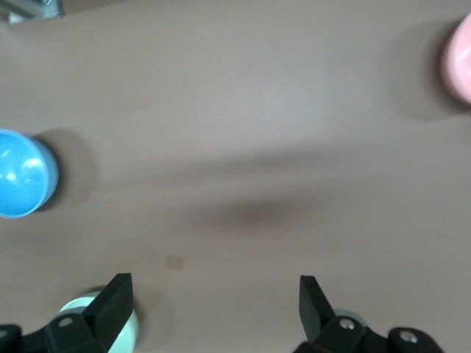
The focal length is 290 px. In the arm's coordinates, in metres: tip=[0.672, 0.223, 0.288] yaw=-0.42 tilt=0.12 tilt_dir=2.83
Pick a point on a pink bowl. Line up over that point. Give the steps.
Pink bowl: at (458, 59)
Spot straight below the gripper: (250, 191)
Gap right in the picture ≈ 0.276 m
Gap up in the picture ≈ 0.184 m
Picture right, in the arm's axes = (cos(yaw), sin(yaw)) = (cos(-0.42), sin(-0.42)) = (0.913, -0.408)
Picture up, in the arm's axes = (-sin(yaw), cos(yaw)) = (0.408, 0.913)
Move = gap right × picture right + gap up × picture up = 0.276 × (0.913, -0.408) + 0.184 × (0.408, 0.913) = (0.327, 0.055) m
Goal = tip + move = (0.672, 0.223) + (0.327, 0.055) = (0.999, 0.278) m
Distance to move = √(0.327² + 0.055²) = 0.332 m
Lined up before the move (within 0.02 m)? 0.332 ≥ 0.02, so no
